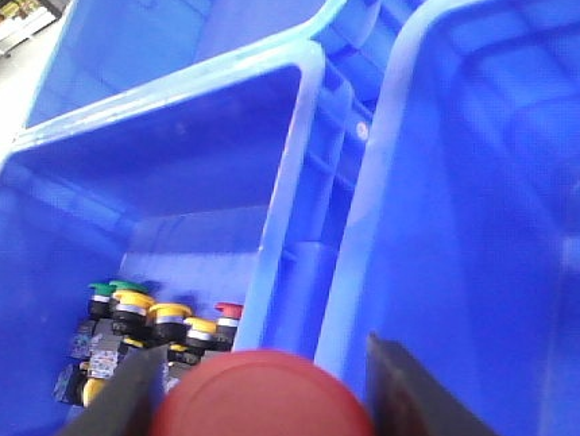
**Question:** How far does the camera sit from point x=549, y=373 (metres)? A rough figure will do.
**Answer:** 0.36

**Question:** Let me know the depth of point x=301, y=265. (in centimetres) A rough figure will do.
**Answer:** 32

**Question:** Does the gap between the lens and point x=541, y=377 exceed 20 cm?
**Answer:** Yes

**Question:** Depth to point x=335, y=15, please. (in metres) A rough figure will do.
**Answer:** 0.36

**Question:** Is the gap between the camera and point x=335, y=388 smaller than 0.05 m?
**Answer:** No

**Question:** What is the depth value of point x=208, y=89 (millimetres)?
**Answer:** 421

